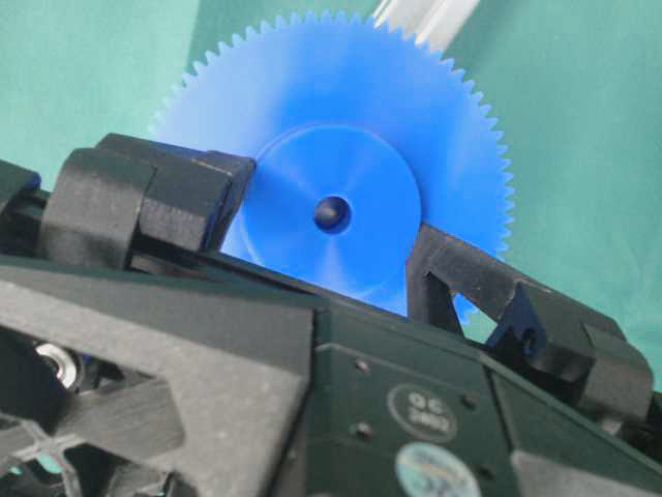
Prompt: At what distance from the camera does the point at (x=230, y=362) appear? Use a full sentence.
Response: From the viewpoint of this photo, the point at (x=230, y=362) is 90 mm away.

Prompt: At what distance from the camera does the gear at (x=341, y=115) appear? Use a full sentence.
Response: From the viewpoint of this photo, the gear at (x=341, y=115) is 173 mm away.

Prompt: At what distance from the camera does the point at (x=643, y=153) appear? Use a full sentence.
Response: From the viewpoint of this photo, the point at (x=643, y=153) is 299 mm away.

